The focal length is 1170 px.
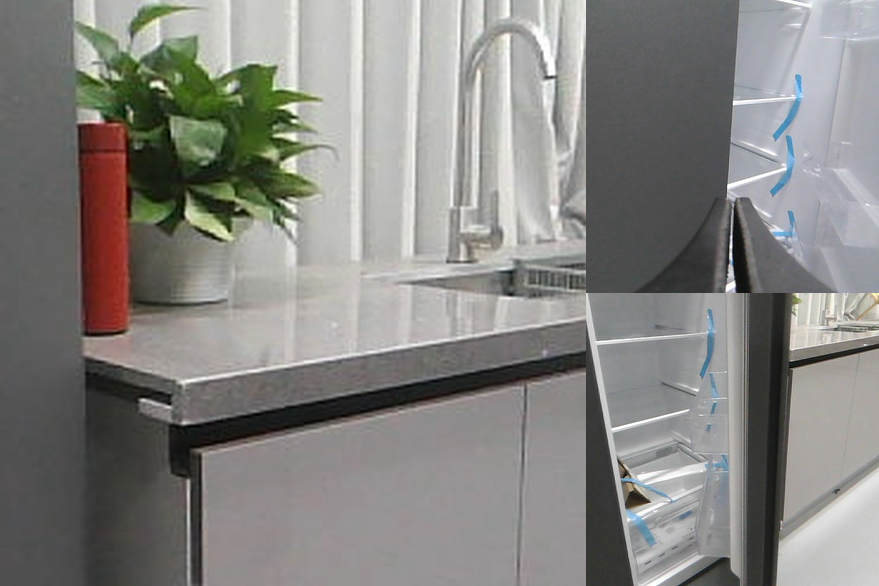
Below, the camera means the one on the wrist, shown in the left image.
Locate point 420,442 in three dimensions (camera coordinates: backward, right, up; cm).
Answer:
(-132.7, 14.3, -16.8)

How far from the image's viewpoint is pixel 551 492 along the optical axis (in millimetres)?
1485

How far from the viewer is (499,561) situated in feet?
4.68

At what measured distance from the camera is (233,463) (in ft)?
3.77

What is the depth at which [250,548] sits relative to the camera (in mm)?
1171

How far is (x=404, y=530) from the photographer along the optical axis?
131.3 cm

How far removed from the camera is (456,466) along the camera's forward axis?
4.491ft

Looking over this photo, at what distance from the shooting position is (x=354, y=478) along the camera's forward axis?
125.9 centimetres

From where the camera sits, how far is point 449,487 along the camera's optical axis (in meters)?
1.36

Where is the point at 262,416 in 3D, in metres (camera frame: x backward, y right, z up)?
(-1.207, -0.032, -0.128)

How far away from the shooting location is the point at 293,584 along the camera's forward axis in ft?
3.96
